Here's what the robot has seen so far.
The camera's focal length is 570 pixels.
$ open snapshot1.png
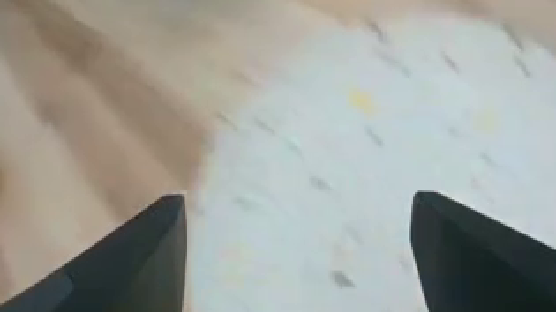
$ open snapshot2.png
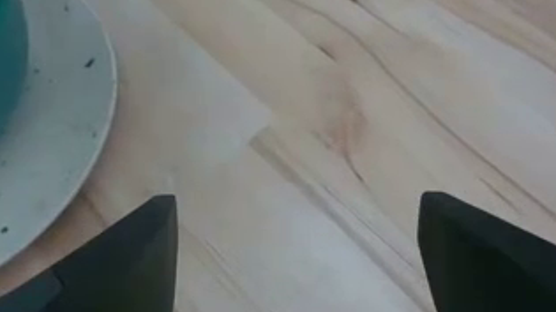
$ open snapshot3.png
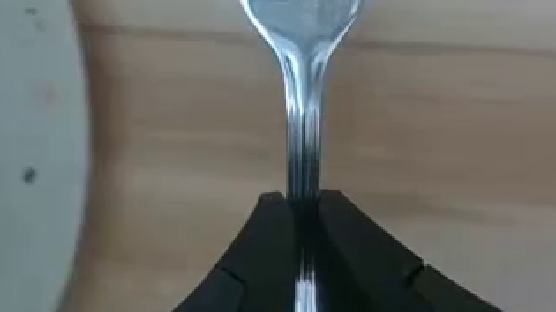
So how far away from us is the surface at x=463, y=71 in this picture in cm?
14.0 centimeters

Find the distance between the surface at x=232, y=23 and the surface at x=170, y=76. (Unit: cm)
2.1 centimeters

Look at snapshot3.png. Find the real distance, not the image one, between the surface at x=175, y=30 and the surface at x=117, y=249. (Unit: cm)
5.9 centimeters

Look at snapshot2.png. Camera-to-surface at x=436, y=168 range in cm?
27.2 centimeters

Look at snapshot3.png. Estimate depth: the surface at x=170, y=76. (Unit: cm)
14.5 centimeters

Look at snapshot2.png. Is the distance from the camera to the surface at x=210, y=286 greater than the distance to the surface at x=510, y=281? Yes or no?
yes

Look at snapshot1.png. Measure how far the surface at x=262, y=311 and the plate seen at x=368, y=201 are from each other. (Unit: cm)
7.3 centimeters

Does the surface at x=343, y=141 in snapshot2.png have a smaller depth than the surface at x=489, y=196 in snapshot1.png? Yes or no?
no

